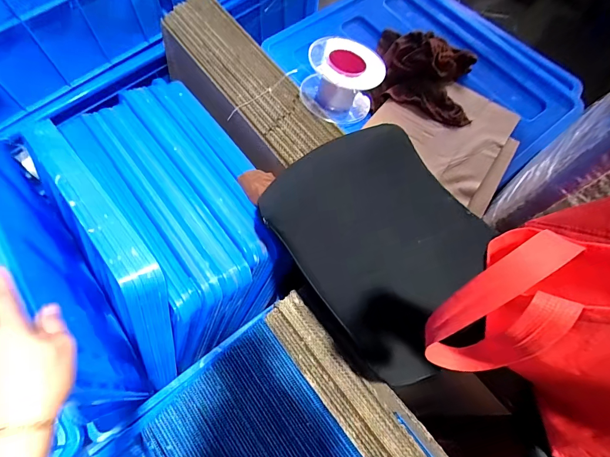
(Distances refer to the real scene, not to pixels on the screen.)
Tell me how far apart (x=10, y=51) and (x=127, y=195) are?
1.240 ft

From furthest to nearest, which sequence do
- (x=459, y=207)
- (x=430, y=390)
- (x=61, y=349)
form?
1. (x=430, y=390)
2. (x=459, y=207)
3. (x=61, y=349)

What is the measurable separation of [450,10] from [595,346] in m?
0.910

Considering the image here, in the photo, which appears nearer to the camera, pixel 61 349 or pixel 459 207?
pixel 61 349

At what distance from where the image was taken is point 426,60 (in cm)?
73.3

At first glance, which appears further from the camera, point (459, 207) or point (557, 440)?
point (459, 207)

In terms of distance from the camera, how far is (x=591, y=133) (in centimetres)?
44.3

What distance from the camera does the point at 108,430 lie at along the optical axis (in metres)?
0.702

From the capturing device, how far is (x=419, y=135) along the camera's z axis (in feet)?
2.237

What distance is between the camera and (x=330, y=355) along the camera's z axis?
1.962ft

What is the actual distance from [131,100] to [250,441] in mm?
705

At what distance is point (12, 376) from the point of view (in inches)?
10.87

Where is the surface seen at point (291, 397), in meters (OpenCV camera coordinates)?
(-0.022, 0.278, 0.572)

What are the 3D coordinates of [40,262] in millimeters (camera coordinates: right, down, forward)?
(-379, 49, 500)

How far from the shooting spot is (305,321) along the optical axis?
61.6 cm

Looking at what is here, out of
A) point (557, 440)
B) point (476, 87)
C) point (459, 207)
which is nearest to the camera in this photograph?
point (557, 440)

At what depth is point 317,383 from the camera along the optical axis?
1.906 ft

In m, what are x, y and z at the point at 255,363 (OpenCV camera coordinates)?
(-0.083, 0.229, 0.591)

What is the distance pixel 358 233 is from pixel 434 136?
0.881 ft

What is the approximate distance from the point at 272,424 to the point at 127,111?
0.670 metres

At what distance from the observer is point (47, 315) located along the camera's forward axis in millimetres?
334

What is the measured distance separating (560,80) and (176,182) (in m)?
0.885

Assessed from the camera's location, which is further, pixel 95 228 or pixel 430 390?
pixel 430 390
